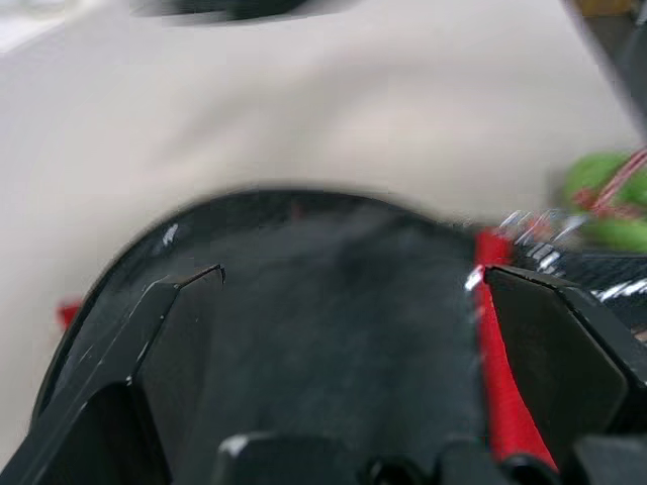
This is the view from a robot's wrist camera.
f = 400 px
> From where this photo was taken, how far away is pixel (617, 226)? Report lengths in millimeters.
It's about 197 mm away.
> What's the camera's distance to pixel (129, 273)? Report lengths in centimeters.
The depth is 17.4 cm.
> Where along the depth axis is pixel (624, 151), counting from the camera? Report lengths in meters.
I'd say 0.237 m.
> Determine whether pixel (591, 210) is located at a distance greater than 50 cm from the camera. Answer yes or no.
No.
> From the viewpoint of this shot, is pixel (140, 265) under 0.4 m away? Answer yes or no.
Yes.
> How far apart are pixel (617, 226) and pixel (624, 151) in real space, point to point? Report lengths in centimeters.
Approximately 7.1 cm.
